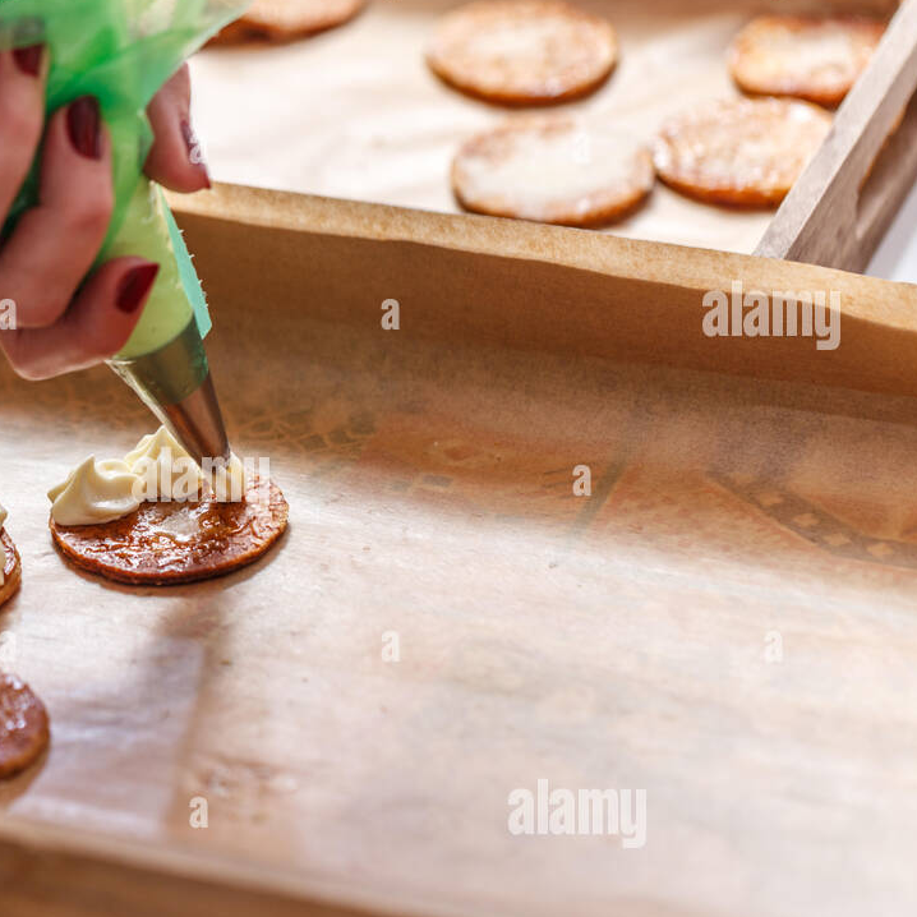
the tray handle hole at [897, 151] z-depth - 877 millimetres
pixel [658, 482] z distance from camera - 751 millimetres
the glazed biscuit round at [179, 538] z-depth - 746 millimetres
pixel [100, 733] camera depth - 687 millimetres
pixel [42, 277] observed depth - 655 millimetres
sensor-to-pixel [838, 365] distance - 751 millimetres
